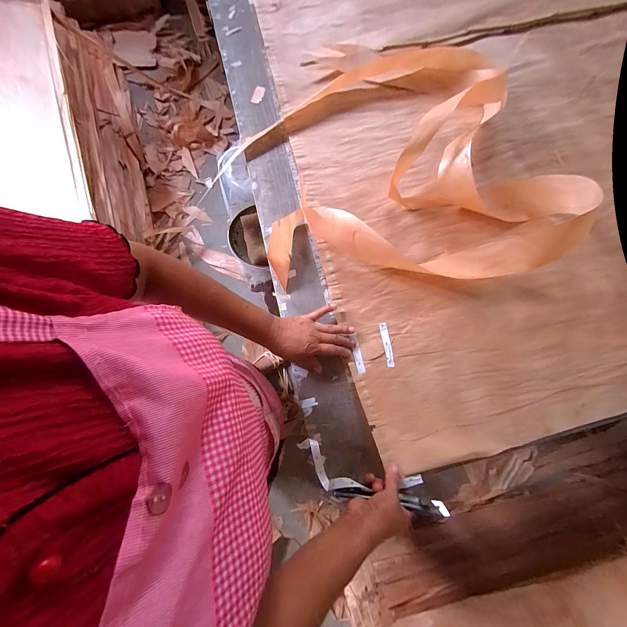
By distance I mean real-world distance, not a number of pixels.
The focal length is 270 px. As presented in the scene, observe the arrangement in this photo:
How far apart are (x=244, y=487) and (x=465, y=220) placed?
56.9 cm

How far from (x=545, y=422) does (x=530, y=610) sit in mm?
714

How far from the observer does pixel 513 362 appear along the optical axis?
49.5 centimetres

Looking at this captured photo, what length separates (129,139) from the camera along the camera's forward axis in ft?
4.43

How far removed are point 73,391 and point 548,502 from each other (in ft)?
5.17

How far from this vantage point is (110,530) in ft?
0.53

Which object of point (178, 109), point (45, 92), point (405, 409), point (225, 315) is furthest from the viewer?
point (178, 109)

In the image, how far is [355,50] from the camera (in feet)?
1.91

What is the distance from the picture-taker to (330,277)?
51.0 cm

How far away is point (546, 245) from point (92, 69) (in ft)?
6.33

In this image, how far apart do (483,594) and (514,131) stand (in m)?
1.24

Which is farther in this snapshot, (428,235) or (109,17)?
(109,17)

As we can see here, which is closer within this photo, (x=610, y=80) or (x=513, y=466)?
(x=610, y=80)

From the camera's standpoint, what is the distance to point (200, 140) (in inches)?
60.69

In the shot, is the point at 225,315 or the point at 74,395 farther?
the point at 225,315

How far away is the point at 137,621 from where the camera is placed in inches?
5.76

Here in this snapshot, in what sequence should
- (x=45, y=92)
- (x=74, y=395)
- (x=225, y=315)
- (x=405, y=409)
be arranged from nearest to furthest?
(x=74, y=395), (x=225, y=315), (x=405, y=409), (x=45, y=92)

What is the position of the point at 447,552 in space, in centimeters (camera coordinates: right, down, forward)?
(49.3, 87.9, 100.3)

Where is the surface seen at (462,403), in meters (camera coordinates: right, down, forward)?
(0.267, 0.160, 0.488)

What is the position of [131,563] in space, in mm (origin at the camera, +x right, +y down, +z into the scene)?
(-99, 136, 148)

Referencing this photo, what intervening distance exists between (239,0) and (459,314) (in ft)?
2.91

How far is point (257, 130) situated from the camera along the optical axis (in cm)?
58.3

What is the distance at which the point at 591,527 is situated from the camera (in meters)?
0.93
